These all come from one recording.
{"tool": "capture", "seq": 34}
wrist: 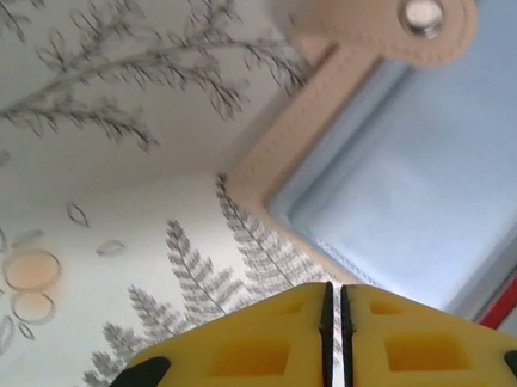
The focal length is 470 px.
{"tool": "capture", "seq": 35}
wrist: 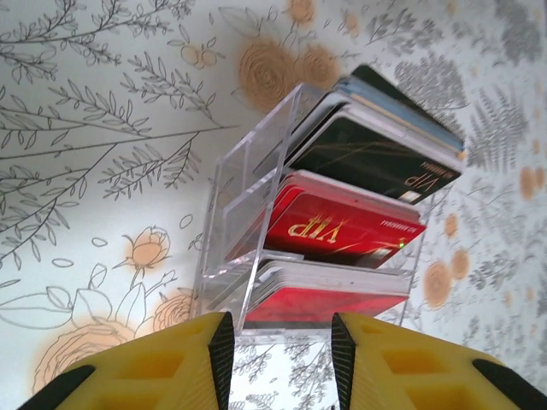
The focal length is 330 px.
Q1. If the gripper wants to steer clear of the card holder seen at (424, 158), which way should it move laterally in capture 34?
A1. left

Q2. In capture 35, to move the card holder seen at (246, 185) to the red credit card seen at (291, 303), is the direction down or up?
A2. down

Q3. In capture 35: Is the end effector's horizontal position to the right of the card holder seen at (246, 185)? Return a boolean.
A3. true

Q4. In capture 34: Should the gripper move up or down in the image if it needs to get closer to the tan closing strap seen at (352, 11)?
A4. up

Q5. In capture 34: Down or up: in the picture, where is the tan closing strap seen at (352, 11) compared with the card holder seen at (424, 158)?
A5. up

